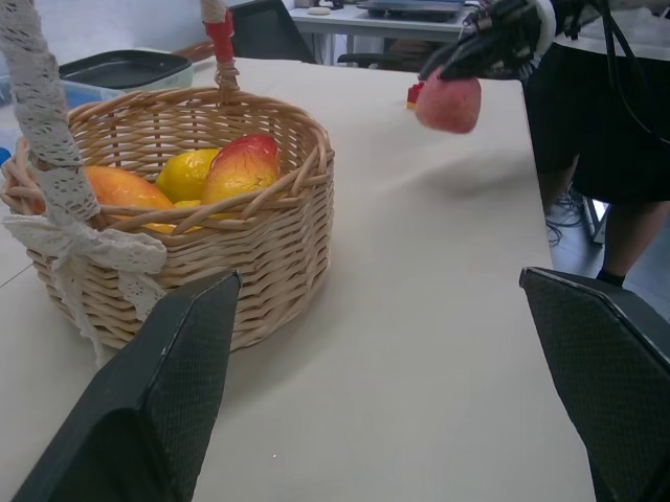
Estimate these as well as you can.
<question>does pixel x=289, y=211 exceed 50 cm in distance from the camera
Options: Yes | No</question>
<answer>No</answer>
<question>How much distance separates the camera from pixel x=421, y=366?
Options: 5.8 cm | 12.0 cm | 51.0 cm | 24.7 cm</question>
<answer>24.7 cm</answer>
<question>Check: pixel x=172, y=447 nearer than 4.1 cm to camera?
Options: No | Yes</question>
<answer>No</answer>
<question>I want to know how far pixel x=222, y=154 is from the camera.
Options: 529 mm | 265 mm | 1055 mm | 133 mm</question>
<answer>265 mm</answer>
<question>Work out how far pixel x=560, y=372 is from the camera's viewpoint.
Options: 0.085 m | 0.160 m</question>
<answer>0.085 m</answer>
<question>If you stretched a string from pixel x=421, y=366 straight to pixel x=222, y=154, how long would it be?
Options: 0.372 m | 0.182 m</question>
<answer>0.182 m</answer>
